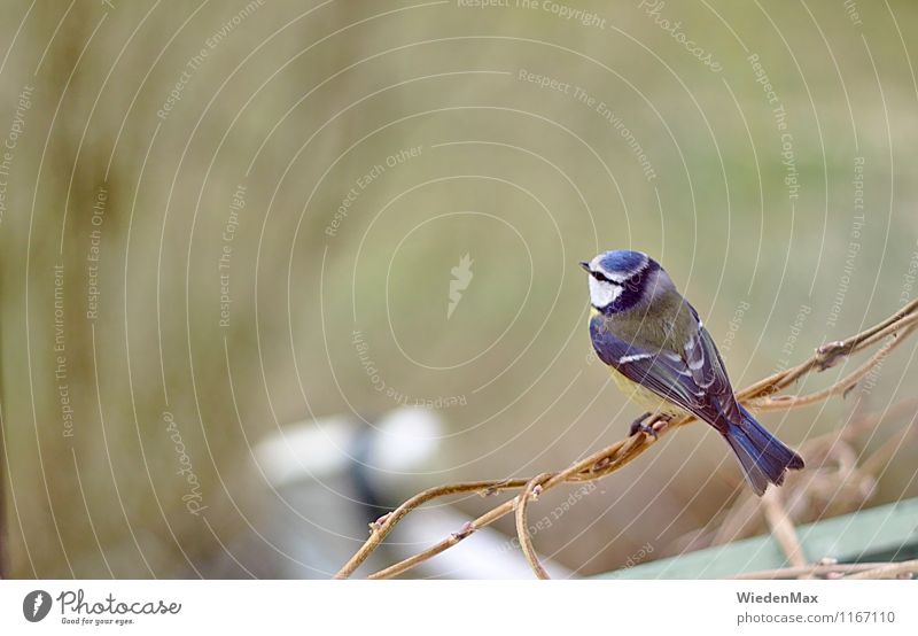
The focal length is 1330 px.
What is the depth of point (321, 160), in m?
0.54
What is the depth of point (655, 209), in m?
0.51
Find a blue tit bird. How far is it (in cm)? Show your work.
Location: (673, 361)
Edge pixels: (590, 262), (778, 485)
Size in the image = sqrt((778 - 590)**2 + (485 - 262)**2) = 292 px
Physical size ~ 10.5 cm
Distance = focal length * physical size / size in the image = 1330 * 10.5 / 292 = 47.8 cm
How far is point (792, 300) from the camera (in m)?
0.51
